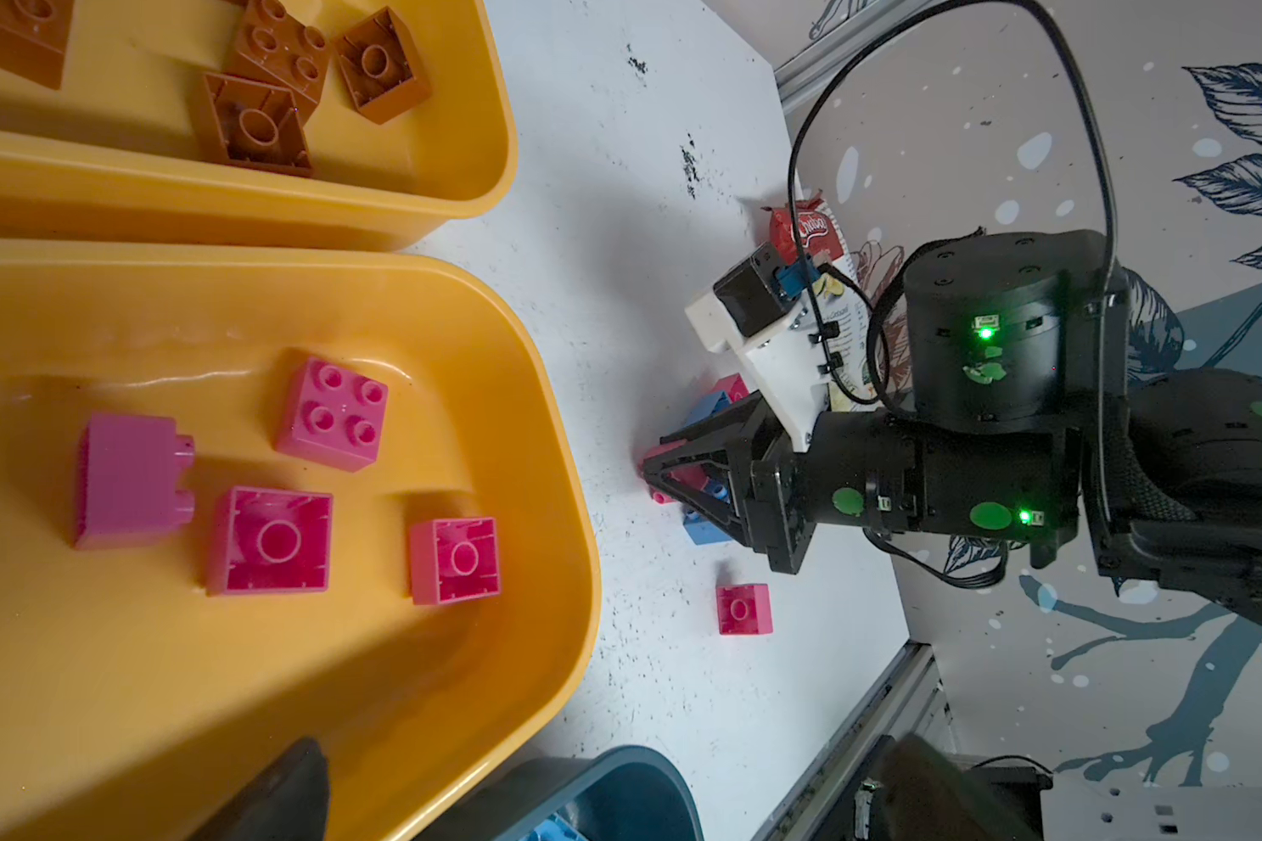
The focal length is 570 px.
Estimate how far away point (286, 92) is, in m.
0.223
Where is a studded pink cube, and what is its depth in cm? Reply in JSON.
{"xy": [333, 403], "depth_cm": 21.6}
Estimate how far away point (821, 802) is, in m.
0.446
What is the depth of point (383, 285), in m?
0.203
